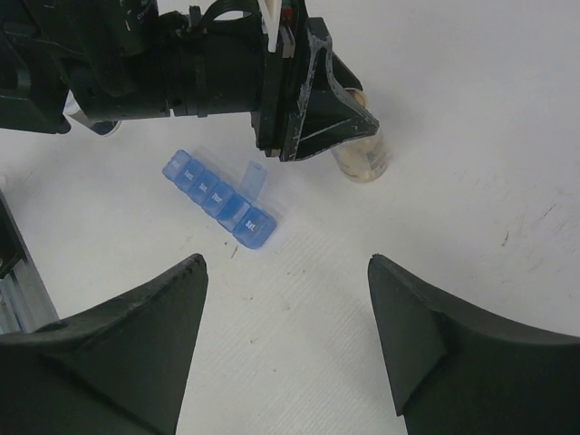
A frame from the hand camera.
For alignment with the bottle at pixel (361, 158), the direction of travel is right.
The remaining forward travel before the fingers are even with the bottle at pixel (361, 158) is 17 cm.
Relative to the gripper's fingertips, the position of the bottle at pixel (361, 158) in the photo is higher.
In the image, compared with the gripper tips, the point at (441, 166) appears higher.
